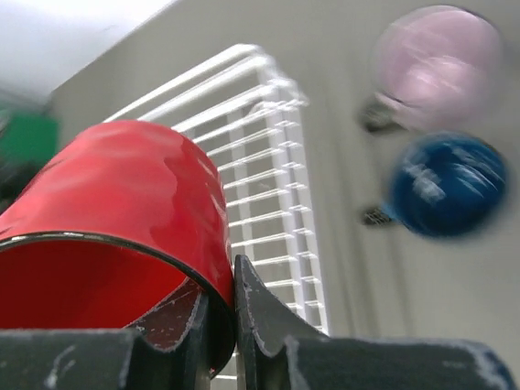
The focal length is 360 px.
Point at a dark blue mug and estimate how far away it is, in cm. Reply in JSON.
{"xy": [449, 183], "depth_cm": 35.3}
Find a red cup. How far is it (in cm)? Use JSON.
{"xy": [119, 222], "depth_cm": 9.6}
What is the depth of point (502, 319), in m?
0.32
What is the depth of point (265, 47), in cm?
52.6
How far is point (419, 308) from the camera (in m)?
0.36
